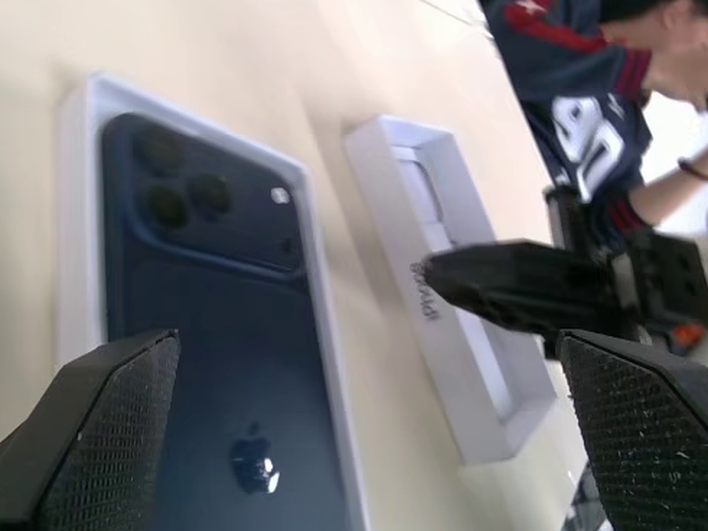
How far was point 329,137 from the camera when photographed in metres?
0.30

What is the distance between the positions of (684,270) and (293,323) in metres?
0.14

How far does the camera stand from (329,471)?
0.607ft

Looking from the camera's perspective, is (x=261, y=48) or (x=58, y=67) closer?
(x=58, y=67)

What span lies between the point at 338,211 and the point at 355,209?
0.02 meters

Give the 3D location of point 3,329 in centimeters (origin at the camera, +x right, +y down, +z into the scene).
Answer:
(-8.2, 1.5, 12.7)

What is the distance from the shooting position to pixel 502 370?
14.29 inches

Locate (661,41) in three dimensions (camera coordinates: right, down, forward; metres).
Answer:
(0.518, -0.379, 1.009)

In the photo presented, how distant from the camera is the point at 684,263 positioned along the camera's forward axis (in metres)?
0.21

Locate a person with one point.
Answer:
[607,80]

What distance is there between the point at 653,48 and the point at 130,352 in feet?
3.74

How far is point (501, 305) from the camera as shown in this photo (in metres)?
0.21

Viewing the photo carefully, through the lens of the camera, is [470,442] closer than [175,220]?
No

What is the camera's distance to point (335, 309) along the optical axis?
0.808 ft

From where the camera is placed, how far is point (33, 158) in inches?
5.87

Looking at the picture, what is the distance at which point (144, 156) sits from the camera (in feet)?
0.55

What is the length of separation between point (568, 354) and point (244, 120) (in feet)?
0.60

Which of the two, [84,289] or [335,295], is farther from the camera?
[335,295]
